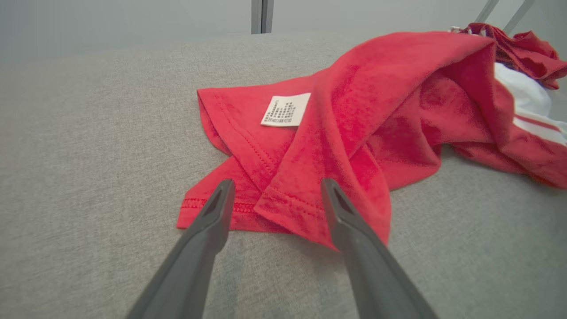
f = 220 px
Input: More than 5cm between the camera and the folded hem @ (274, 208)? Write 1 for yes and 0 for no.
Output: 1
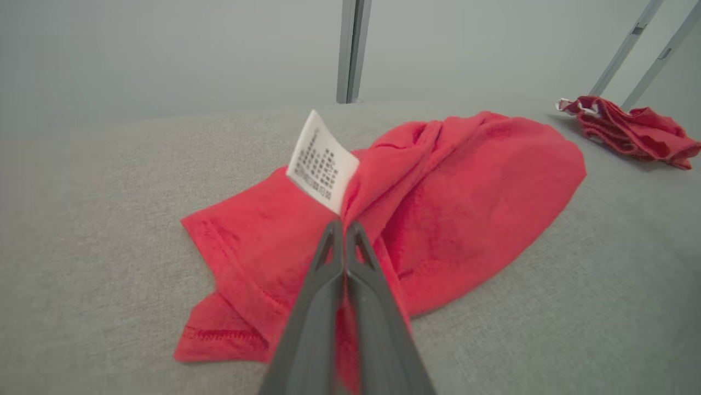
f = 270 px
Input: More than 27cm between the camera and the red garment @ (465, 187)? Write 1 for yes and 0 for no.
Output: 0
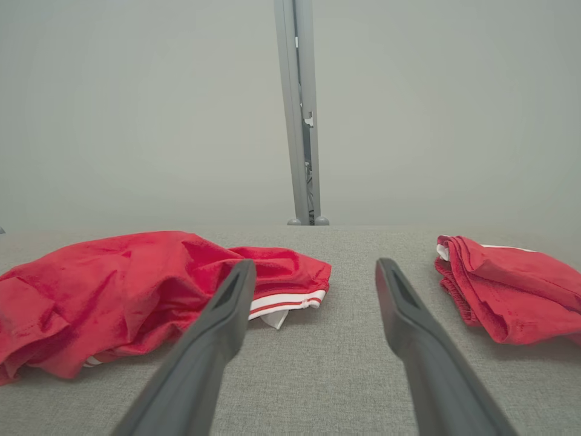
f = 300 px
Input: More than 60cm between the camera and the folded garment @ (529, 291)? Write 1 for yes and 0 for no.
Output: 0
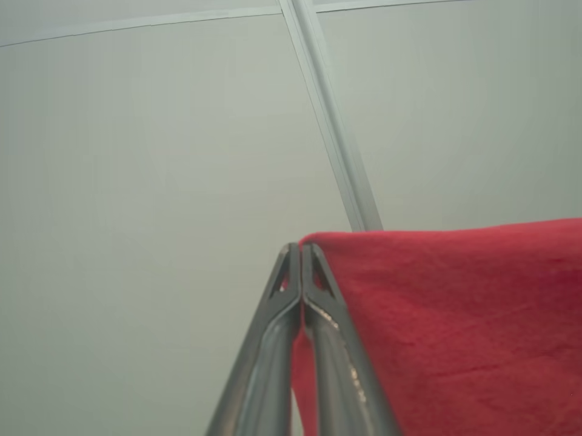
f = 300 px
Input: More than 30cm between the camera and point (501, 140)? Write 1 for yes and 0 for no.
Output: 1
